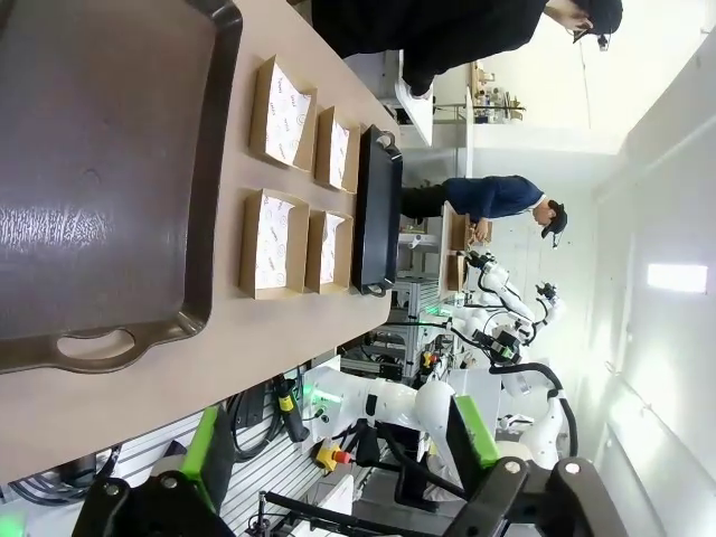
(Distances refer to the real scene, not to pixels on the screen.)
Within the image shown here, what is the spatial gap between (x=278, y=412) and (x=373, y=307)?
377 mm

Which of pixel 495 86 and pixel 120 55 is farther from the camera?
pixel 495 86

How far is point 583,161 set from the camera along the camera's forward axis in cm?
376.6

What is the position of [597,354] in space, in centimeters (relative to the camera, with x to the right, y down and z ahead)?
(289.7, 90.9, 409.4)

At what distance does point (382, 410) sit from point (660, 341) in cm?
281.8

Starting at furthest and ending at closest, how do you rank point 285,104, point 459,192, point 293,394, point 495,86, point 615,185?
point 495,86
point 615,185
point 459,192
point 293,394
point 285,104

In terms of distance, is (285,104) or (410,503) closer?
(285,104)

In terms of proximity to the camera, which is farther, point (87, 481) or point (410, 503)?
point (410, 503)

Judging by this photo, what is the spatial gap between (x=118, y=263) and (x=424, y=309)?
254.6 centimetres

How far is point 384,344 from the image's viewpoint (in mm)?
2978

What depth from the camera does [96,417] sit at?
309mm

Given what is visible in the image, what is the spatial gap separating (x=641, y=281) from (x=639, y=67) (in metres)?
2.59

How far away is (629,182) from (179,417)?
14.360 ft

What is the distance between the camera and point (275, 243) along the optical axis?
0.60 m

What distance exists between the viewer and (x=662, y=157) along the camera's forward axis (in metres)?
2.52

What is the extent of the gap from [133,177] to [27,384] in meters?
0.21

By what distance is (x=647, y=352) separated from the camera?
276.7cm

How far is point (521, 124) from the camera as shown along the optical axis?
3.89m

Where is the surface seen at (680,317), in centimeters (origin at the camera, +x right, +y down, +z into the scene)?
(239.4, 29.5, 224.3)

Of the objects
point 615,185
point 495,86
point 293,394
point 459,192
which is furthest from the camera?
point 495,86

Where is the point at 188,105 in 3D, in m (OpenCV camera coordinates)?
(-0.177, -0.187, 0.393)

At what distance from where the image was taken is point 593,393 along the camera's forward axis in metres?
4.05

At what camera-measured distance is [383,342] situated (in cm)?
299.4
